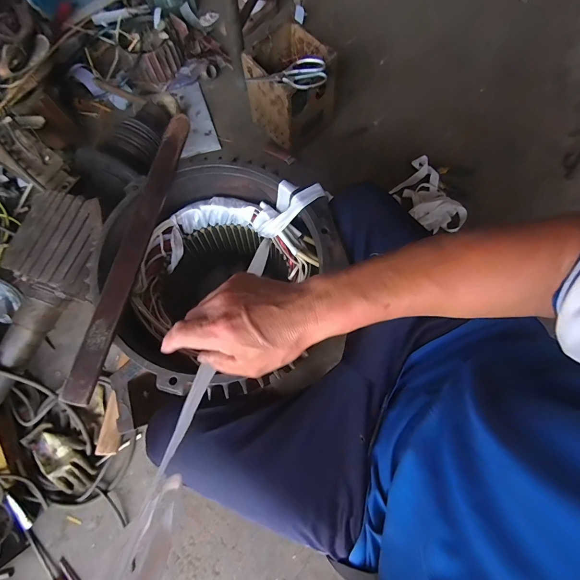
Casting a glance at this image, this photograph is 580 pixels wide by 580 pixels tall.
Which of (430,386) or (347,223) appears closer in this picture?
(430,386)

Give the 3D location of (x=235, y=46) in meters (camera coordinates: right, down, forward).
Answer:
(-0.163, -0.722, 0.946)

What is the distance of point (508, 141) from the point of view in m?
1.05

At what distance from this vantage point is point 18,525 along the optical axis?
0.74 meters

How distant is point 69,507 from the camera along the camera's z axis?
0.76 m

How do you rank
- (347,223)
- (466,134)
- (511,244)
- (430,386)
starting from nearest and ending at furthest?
1. (511,244)
2. (430,386)
3. (347,223)
4. (466,134)

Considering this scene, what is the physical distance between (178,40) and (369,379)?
1256mm

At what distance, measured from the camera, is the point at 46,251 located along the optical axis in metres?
0.70

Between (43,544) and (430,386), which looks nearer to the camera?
(430,386)

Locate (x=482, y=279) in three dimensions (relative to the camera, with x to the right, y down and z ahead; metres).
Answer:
(0.164, -0.009, 0.272)

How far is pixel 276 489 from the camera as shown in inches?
15.94

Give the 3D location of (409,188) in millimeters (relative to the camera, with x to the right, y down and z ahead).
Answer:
(363, -309, 970)

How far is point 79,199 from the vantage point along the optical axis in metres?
0.75

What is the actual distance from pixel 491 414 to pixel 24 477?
98.7 centimetres

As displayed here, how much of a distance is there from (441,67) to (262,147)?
0.66 m

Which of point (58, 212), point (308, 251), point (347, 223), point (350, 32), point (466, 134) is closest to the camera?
point (347, 223)

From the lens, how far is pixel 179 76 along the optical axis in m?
1.12

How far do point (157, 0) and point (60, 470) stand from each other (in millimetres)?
1498

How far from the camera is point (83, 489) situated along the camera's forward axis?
0.76 metres

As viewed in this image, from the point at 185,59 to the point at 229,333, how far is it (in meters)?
1.24

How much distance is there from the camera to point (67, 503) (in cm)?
75.9

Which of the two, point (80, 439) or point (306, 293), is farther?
point (80, 439)

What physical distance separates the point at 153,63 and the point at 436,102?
96.2cm
